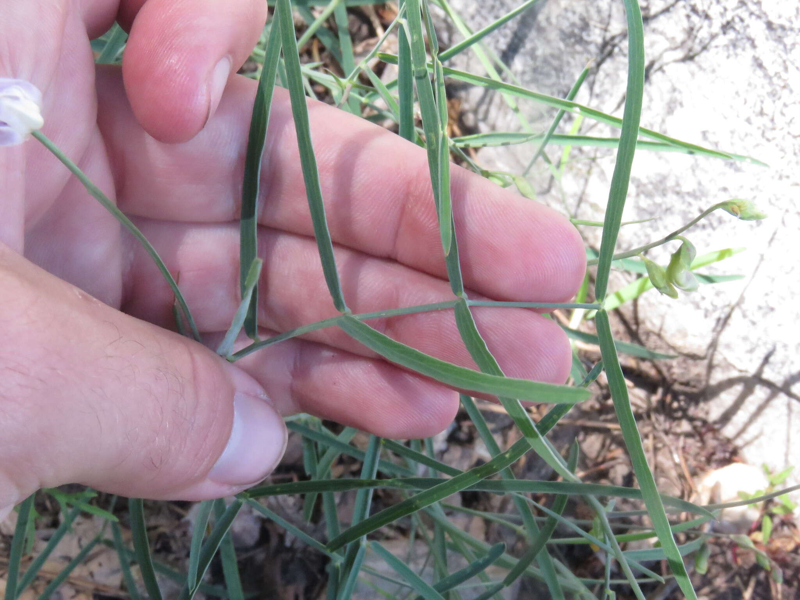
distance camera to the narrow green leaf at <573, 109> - 0.154 m
